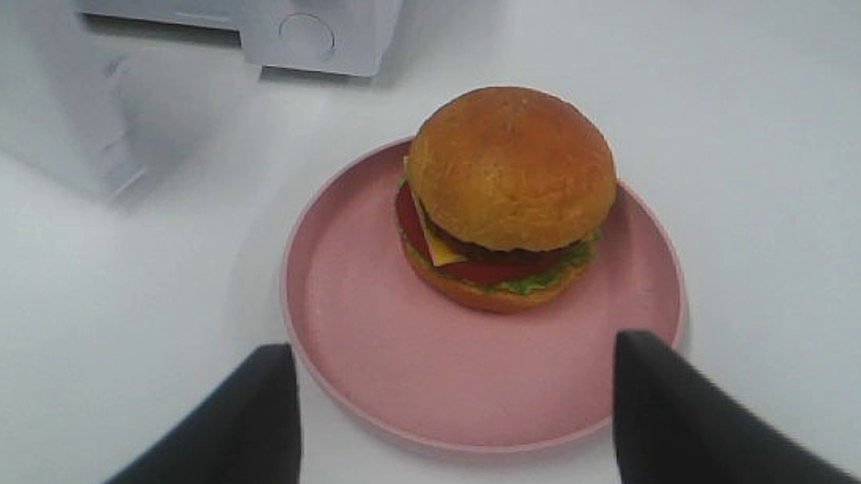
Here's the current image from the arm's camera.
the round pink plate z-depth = 39.5 centimeters
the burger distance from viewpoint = 36.7 centimeters
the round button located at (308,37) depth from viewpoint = 51.6 centimeters
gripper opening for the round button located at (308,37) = 3.6 centimeters
